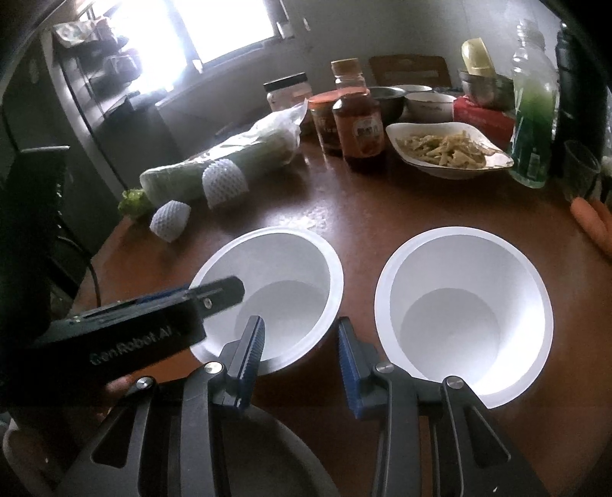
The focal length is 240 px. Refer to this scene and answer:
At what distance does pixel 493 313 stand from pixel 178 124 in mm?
1501

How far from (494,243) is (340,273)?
0.338 ft

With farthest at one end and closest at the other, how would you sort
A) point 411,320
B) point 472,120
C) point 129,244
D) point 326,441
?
point 129,244, point 472,120, point 411,320, point 326,441

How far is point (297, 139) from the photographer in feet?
1.03

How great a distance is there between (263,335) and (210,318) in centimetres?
5.7

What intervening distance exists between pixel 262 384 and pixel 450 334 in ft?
0.44

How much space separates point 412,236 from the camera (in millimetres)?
200

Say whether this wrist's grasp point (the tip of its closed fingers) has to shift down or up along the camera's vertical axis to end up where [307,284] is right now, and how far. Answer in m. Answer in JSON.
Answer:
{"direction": "up", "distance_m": 0.020}

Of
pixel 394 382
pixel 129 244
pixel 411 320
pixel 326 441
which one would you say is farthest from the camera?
pixel 129 244

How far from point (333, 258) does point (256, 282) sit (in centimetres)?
7.6

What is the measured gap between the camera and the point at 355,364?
0.08 m

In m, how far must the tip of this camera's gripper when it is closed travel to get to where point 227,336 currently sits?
0.06

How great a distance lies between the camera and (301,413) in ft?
0.43

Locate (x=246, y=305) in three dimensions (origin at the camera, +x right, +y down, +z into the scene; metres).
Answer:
(-0.044, 0.034, 0.181)

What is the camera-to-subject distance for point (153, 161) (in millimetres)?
922

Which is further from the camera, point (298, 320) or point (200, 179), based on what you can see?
point (200, 179)

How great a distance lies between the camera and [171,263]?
27.7 centimetres

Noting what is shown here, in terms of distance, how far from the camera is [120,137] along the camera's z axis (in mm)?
686

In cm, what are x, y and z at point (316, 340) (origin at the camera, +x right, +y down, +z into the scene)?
(0.7, 3.6, 10.3)

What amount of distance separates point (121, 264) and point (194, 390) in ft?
1.28

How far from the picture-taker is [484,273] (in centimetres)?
12.4

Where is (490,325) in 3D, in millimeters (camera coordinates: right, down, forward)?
(130, 44, 120)

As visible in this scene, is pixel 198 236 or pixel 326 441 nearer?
pixel 326 441

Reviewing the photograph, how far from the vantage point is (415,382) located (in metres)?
0.07

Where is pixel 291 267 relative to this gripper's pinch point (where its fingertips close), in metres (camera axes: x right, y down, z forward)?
(-0.009, -0.032, 0.043)

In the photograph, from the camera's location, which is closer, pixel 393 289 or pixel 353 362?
pixel 353 362

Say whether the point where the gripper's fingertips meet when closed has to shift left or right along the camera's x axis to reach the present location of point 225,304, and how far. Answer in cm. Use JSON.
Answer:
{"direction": "left", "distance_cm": 4.7}
